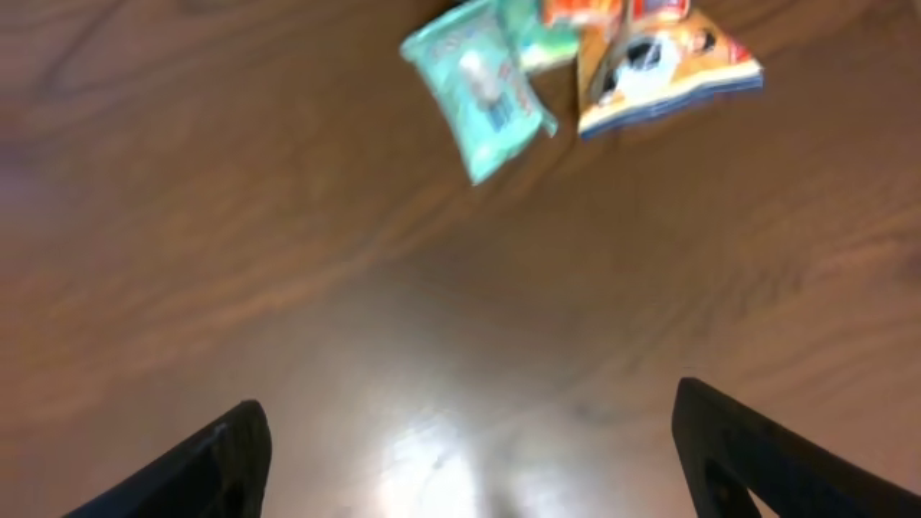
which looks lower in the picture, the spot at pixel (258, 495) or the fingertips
the spot at pixel (258, 495)
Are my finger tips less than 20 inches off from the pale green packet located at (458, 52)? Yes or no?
yes
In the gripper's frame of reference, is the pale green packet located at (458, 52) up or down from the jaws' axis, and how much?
2.6 inches up
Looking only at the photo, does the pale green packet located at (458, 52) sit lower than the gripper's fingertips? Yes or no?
no
